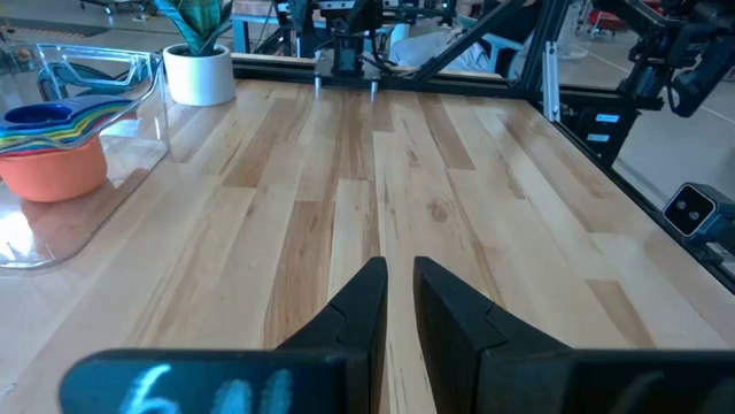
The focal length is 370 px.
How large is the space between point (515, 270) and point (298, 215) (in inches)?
8.38

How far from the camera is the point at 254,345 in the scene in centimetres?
25.2

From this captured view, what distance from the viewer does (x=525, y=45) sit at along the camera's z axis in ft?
2.452

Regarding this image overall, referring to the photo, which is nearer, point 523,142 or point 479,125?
point 523,142

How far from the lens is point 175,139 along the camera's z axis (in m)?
0.488

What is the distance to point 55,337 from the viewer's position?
24.4 cm

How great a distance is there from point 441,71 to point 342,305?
2.566ft

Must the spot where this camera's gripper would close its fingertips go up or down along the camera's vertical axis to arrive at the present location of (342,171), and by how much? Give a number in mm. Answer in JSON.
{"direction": "up", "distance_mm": 66}

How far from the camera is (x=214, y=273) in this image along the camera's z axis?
302mm

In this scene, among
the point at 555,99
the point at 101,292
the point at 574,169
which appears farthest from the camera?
the point at 555,99

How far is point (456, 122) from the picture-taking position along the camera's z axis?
619 millimetres

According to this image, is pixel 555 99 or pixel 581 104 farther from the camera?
pixel 581 104

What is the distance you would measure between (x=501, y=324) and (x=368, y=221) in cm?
31.2

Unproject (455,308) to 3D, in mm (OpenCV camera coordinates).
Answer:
(17, 19, 73)

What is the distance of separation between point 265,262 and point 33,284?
17.0cm

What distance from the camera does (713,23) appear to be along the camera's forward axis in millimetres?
667

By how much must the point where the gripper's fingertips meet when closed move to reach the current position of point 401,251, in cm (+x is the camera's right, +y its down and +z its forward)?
(1.9, 1.9, 23.4)

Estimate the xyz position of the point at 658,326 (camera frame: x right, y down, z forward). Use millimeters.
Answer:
(232, 93, 295)

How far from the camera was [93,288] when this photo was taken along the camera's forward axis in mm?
280

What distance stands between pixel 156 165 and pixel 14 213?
5.26 inches

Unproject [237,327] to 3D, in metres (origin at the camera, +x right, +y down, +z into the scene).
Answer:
(-0.094, 0.083, 0.263)

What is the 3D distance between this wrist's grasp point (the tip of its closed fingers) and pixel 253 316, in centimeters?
19.7

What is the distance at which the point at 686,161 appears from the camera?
2795mm

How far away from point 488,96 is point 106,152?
655 mm

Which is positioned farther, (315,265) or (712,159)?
(712,159)

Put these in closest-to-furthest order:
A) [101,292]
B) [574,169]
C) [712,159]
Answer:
[101,292]
[574,169]
[712,159]

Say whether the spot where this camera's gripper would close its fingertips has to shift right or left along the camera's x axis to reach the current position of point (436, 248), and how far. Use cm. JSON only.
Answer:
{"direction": "right", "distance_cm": 5.3}
